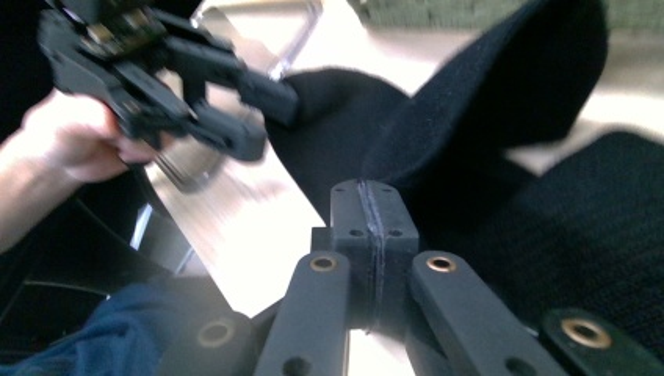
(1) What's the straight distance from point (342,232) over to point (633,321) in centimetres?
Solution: About 6.9 cm.
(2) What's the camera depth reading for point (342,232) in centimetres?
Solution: Estimated at 8.0 cm.
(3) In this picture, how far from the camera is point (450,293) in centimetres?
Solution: 6.0 cm from the camera.
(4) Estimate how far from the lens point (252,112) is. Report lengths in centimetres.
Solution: 27.8 cm, roughly.
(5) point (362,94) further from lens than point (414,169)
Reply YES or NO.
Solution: YES
